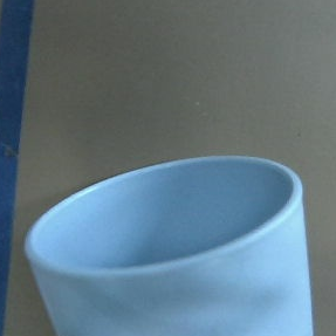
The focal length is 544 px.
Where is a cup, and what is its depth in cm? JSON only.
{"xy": [190, 309], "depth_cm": 13.2}
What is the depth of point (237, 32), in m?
0.195
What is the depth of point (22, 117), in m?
0.180
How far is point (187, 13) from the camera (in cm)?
19.0
